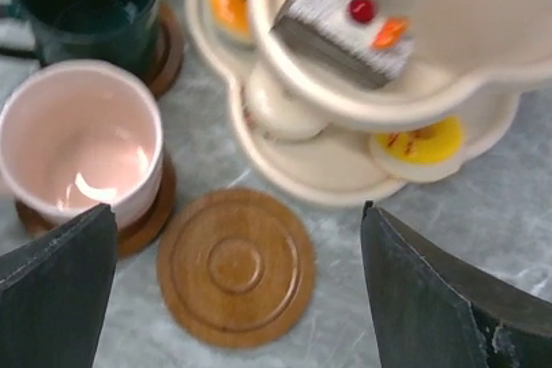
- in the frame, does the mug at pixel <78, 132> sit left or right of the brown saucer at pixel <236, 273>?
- left
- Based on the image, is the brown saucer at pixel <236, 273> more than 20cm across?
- no
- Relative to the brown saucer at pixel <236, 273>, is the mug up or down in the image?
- up
